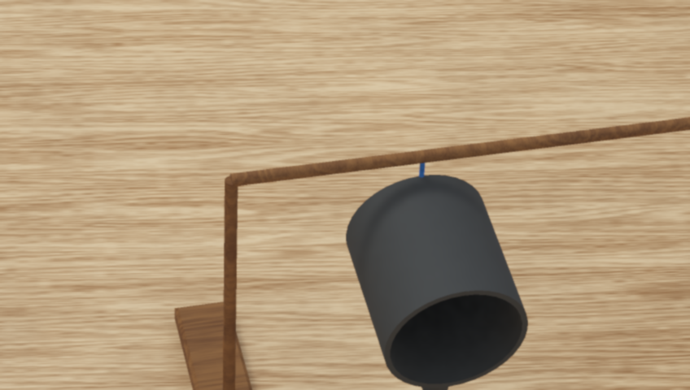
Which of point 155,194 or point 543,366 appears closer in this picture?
point 543,366

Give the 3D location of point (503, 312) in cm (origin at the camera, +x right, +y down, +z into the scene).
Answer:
(7.9, 5.9, 125.9)

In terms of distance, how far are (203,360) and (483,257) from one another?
20.5 centimetres

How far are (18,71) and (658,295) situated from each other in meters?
0.423

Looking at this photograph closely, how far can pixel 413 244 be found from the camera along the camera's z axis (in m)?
1.227

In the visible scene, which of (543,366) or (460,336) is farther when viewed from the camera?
(543,366)

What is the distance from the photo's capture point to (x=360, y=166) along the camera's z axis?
1.237 m

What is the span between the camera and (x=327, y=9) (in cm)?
161.2

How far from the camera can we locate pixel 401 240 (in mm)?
1231

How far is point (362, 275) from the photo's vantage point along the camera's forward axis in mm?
1250

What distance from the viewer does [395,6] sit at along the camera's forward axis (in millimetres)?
1617

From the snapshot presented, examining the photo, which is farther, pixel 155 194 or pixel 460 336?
pixel 155 194

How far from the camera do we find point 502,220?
146.9 cm

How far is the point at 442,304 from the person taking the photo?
50.71 inches

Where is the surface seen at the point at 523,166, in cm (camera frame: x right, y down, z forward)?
(10.7, -1.7, 150.6)

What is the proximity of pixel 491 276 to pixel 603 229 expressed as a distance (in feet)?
0.861

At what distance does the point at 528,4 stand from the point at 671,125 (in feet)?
1.216
